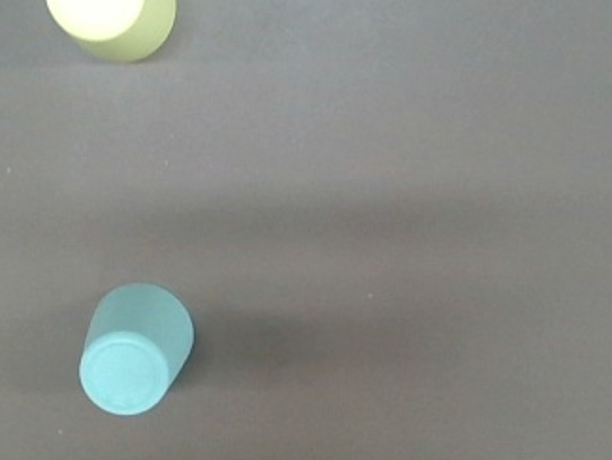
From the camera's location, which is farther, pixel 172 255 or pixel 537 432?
pixel 537 432

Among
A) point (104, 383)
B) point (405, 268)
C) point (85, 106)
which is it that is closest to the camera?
point (104, 383)

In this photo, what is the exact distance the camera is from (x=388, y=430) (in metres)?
0.553

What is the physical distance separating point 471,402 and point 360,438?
87mm

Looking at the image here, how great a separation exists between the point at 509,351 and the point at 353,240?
0.144 metres

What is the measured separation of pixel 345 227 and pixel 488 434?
195mm

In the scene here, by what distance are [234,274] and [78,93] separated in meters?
0.166

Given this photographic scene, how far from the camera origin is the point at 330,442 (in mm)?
552

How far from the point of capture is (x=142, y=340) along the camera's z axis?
0.440 m

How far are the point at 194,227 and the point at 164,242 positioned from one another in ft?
0.080

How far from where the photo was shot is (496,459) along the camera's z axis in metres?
0.562

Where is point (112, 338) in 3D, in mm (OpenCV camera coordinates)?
(-119, 67, 438)

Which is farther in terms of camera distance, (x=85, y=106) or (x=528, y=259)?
(x=528, y=259)

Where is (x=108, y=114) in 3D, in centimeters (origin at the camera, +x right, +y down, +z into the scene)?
(-13.7, -8.0, 49.6)

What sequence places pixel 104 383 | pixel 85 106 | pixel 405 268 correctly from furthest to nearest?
pixel 405 268, pixel 85 106, pixel 104 383

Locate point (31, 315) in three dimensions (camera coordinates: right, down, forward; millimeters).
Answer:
(-202, 63, 519)

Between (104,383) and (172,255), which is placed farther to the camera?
(172,255)

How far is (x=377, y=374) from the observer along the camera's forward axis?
0.544 meters

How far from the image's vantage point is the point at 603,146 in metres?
0.522

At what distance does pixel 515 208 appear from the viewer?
526 millimetres

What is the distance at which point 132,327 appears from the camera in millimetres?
449

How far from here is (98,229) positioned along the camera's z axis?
51.0cm

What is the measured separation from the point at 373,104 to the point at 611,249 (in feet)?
0.657
